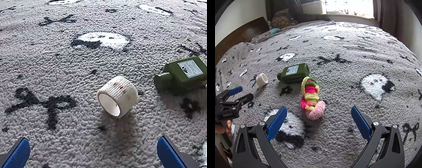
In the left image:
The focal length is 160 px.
Input: Check if the spot at pixel [116, 91] is closer to camera than the spot at pixel [39, 35]. Reply YES or NO.
Output: YES
Input: I want to know how far the spot at pixel [187, 91] is from the camera. In inches, please.
Output: 7.3 inches
Input: How far are the spot at pixel [187, 91] and the spot at pixel [63, 55] from each other? In inches, please.
Output: 7.1 inches
Input: Does the spot at pixel [63, 55] appear closer to the camera than the spot at pixel [159, 134] in this picture? Reply YES or NO.
Output: NO
Input: Calculate the distance from the spot at pixel [194, 58] to the spot at pixel [159, 134]. In inches, please.
Output: 4.9 inches
Input: Kindly provide the distance between the spot at pixel [116, 91] and the spot at pixel [39, 35]. In inches, please.
Output: 8.3 inches
